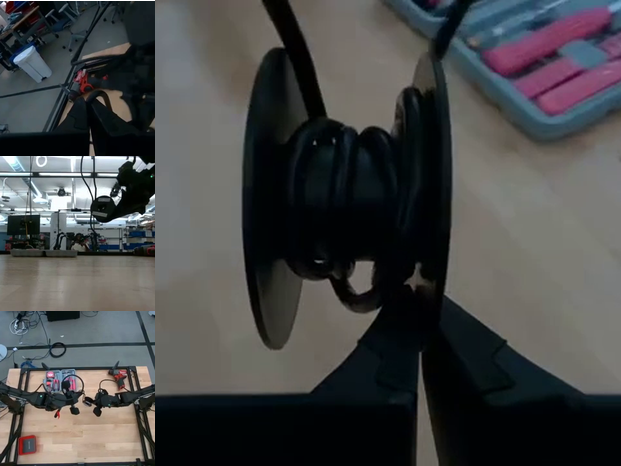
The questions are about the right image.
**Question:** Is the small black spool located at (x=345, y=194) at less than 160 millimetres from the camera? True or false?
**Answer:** true

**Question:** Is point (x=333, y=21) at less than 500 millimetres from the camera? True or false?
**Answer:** true

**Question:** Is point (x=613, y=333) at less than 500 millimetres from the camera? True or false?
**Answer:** true

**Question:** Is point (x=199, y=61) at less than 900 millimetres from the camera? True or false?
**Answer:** true

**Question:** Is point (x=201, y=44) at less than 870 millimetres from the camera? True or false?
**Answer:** true

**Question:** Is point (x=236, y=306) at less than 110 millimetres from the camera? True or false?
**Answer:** false

